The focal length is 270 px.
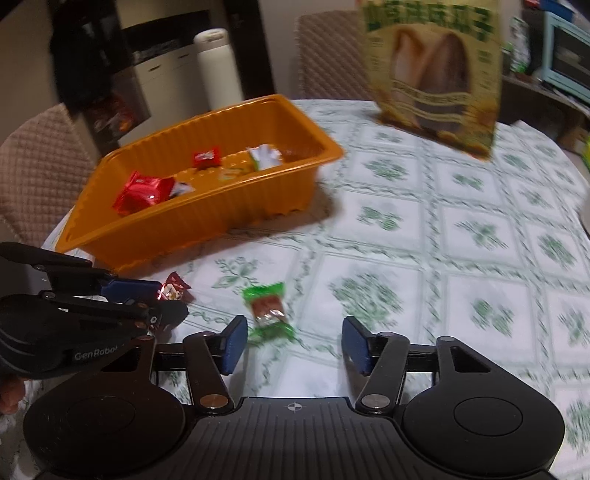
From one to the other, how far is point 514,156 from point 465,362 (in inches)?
15.59

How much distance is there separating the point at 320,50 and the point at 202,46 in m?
0.67

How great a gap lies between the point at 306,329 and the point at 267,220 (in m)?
0.12

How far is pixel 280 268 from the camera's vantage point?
218 mm

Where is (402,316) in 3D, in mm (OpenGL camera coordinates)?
(73, -42, -176)

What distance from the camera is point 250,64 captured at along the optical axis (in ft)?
8.20

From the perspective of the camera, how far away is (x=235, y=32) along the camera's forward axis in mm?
2234

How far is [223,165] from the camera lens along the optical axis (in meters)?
0.34

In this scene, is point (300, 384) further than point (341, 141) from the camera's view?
No

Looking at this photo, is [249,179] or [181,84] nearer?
[249,179]

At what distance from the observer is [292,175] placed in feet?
0.70

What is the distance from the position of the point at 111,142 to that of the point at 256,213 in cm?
213.0

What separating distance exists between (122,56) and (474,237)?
2.43m

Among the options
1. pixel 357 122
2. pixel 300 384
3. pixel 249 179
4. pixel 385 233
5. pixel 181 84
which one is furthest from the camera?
pixel 181 84

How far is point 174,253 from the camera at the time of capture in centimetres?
24.5

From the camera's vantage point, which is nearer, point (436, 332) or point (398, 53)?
point (436, 332)

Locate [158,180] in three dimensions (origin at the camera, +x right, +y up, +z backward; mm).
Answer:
(-134, 74, -242)

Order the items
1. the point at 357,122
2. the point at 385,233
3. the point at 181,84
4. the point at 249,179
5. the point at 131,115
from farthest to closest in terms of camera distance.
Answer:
the point at 181,84, the point at 131,115, the point at 357,122, the point at 385,233, the point at 249,179

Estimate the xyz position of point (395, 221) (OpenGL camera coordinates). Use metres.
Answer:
(0.090, 0.030, -0.235)

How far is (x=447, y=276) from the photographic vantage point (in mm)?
190

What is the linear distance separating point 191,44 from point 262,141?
271.3 centimetres

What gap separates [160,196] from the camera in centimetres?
24.2

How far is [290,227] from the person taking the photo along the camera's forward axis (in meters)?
0.25
